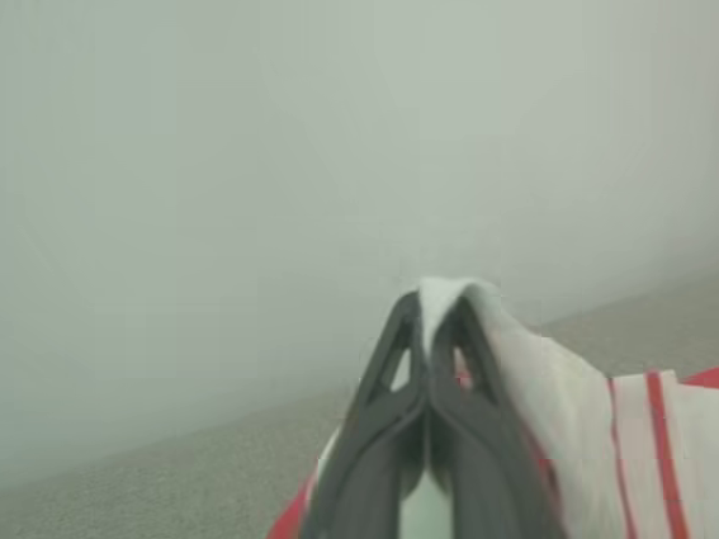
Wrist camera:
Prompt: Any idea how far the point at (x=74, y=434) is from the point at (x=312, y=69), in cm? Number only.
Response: 33.3

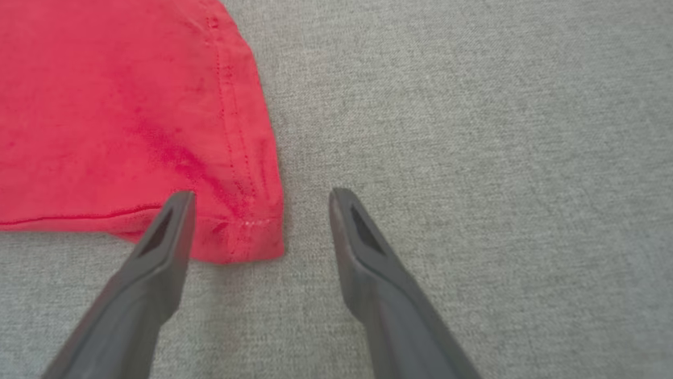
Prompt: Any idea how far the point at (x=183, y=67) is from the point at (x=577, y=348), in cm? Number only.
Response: 15.8

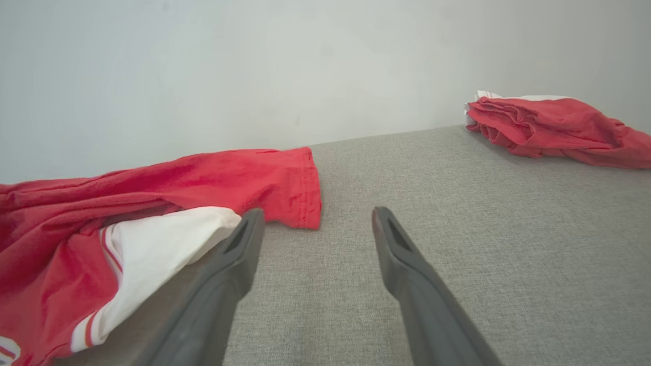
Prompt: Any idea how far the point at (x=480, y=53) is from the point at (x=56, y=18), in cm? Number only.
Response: 82.1

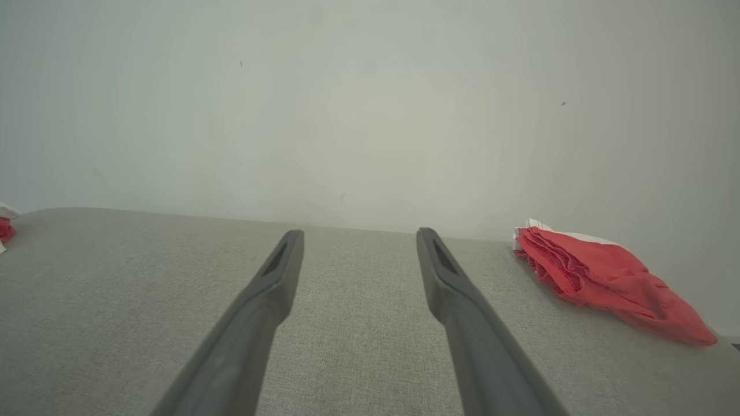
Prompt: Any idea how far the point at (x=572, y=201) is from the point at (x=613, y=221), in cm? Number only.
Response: 10.0

